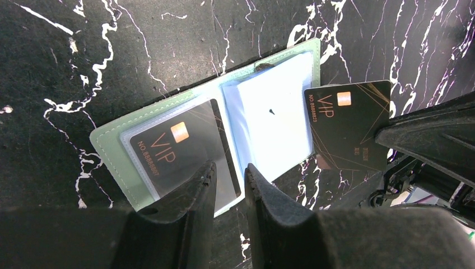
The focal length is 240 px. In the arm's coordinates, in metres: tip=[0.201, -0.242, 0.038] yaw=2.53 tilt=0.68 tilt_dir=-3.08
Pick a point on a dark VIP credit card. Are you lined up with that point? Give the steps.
Dark VIP credit card: pixel (347, 107)
Where the gripper would land if it went straight down: (218, 155)
Error right in the picture ≈ 0.089 m
Error up in the picture ≈ 0.025 m
Picture right, in the arm's axes = (cos(yaw), sin(yaw)) = (cos(2.53), sin(2.53)) = (-0.819, 0.574)
Picture up, in the arm's axes = (-sin(yaw), cos(yaw)) = (-0.574, -0.819)
Move = error right × picture right + error up × picture up = 0.089 × (-0.819, 0.574) + 0.025 × (-0.574, -0.819) = (-0.087, 0.031) m
Target = tip + move = (0.201, -0.242) + (-0.087, 0.031) = (0.114, -0.211) m
Distance to move = √((-0.087)² + 0.031²) = 0.092 m
Lined up (within 0.02 m)? 0.092 ≥ 0.02, so no
